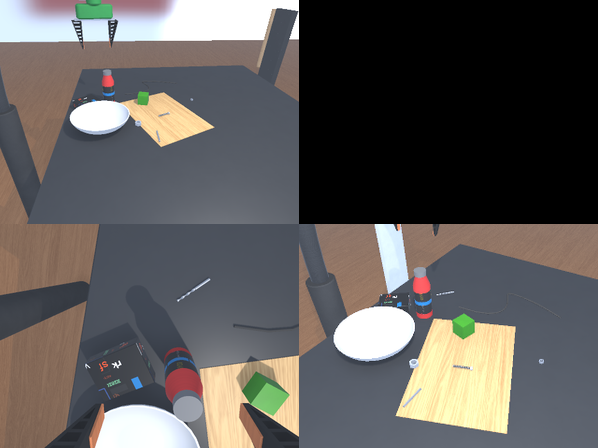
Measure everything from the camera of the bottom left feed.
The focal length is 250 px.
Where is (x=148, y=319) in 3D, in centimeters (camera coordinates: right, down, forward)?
(-0.2, -2.5, 36.3)

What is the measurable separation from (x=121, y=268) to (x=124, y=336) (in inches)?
3.92

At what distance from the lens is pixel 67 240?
1.035 metres

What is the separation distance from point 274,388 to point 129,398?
0.710 feet

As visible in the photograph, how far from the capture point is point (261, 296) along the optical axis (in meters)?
0.347

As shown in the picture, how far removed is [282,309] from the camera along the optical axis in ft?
1.151

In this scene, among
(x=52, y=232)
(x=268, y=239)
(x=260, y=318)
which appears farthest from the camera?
(x=52, y=232)

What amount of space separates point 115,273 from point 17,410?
1.218 metres

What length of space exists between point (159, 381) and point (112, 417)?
9.7 cm

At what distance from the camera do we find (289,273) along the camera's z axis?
1.107 ft

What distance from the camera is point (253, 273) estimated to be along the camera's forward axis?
339 millimetres

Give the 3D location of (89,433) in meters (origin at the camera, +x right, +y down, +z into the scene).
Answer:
(-0.033, 0.054, 0.137)

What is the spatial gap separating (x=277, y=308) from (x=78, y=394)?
13.03 inches

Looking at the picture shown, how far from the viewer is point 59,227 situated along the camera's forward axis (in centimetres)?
102.3

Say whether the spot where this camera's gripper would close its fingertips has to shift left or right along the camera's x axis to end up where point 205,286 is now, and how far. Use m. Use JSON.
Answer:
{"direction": "right", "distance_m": 0.064}

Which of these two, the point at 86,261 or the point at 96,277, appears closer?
the point at 96,277

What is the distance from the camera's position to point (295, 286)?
342 mm

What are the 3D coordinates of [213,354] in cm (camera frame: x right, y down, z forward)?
(9.7, 2.9, 37.3)

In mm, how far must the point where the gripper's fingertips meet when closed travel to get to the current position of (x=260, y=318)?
250

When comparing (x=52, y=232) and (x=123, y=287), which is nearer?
(x=123, y=287)

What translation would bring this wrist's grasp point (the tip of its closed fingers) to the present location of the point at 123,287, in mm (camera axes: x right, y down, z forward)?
(-52, -120, 184)

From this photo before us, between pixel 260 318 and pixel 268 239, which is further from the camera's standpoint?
pixel 260 318

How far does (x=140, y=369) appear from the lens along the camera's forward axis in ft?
1.145

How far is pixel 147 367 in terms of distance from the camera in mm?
348

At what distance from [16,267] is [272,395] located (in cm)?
111.6

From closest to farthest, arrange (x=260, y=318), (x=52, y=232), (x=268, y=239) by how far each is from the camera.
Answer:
(x=268, y=239) < (x=260, y=318) < (x=52, y=232)
